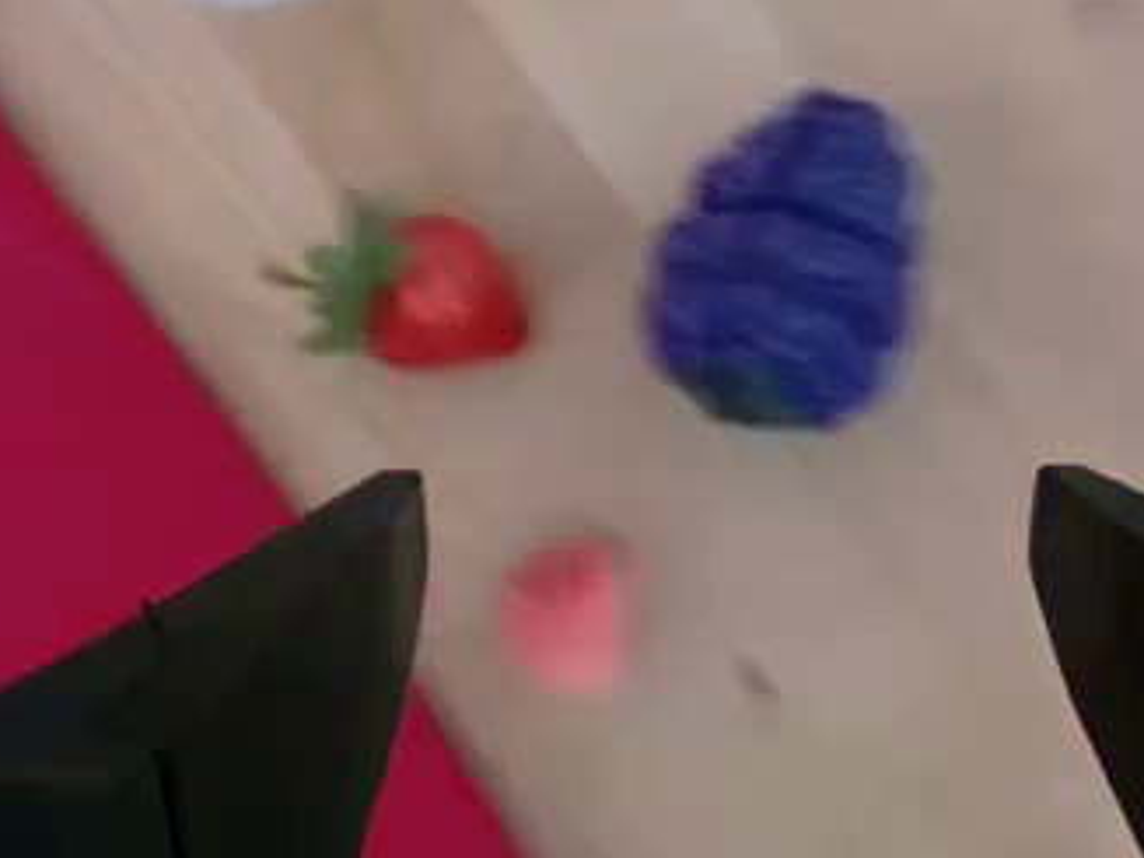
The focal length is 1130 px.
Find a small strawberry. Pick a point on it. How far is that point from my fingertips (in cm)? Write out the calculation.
Where the fingertips would meet: pixel (726, 514), depth: about 10.9 cm
Small strawberry: pixel (414, 292), depth: about 21.2 cm
Ahead = object depth - fingertip depth = 21.2 - 10.9 = 10.3 cm
Right of the fingertips: about -4.8 cm
Down from the fingertips: about -2.4 cm
Distance = sqrt(ahead^2 + right^2 + down^2) = sqrt(10.3^2 + (-4.8)^2 + (-2.4)^2) = 11.6 cm
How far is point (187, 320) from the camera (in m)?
0.25
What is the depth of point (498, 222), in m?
0.24
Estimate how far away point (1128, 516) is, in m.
0.09
